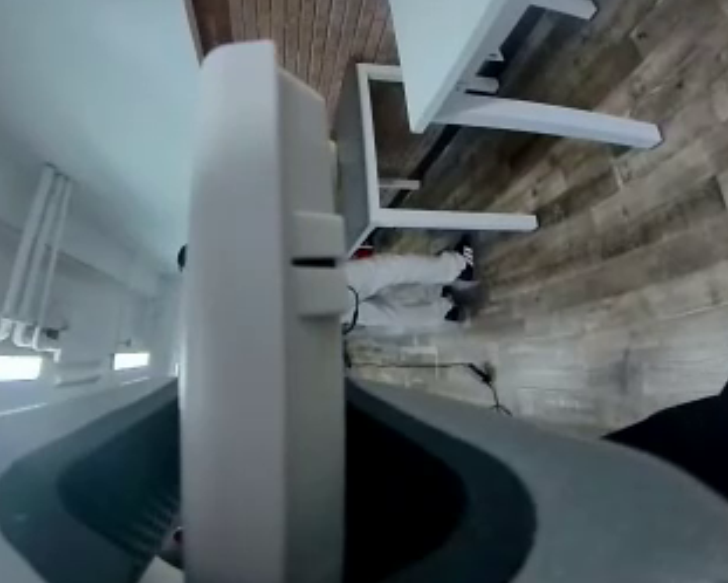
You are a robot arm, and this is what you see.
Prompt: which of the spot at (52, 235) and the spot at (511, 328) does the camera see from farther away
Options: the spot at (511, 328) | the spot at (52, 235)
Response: the spot at (52, 235)

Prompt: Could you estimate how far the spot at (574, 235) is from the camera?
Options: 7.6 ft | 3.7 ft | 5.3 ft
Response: 3.7 ft

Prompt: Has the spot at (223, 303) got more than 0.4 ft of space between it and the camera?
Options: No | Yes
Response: No

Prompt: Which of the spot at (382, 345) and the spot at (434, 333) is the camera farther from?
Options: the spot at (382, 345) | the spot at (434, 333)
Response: the spot at (382, 345)

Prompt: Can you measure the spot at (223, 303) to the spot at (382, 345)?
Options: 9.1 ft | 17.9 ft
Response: 9.1 ft

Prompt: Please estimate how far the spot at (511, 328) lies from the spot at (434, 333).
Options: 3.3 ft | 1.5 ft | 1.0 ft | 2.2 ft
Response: 2.2 ft

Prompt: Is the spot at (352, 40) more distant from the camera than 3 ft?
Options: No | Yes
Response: Yes

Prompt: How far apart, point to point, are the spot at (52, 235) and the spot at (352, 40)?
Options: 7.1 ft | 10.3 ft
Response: 7.1 ft

